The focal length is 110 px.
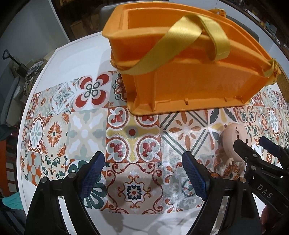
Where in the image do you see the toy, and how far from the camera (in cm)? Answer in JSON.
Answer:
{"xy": [233, 137], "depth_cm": 13.6}

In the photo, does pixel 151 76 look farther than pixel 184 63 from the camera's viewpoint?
Yes

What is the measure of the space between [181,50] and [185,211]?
0.715ft

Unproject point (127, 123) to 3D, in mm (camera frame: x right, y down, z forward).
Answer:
(-28, 1, 190)

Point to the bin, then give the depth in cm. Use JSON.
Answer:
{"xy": [189, 81], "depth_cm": 12.6}

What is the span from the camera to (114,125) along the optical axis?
0.19 m

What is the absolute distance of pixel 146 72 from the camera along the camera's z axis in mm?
92

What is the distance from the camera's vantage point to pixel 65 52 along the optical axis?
0.31 meters

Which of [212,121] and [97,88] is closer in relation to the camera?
[212,121]

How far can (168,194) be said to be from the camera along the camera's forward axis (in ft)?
0.48

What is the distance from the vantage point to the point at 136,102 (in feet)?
0.56

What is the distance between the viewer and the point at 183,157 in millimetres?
110

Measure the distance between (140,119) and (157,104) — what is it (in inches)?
1.54

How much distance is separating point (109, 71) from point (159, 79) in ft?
0.56

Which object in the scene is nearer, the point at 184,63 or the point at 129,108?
the point at 184,63

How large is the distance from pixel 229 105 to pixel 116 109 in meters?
0.23

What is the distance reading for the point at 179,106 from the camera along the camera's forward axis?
7.01 inches

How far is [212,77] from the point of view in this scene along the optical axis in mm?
113

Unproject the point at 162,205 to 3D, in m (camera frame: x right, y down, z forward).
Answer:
(0.030, 0.132, 0.142)

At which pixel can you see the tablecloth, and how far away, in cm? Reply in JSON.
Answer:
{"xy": [81, 130], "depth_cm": 19.1}
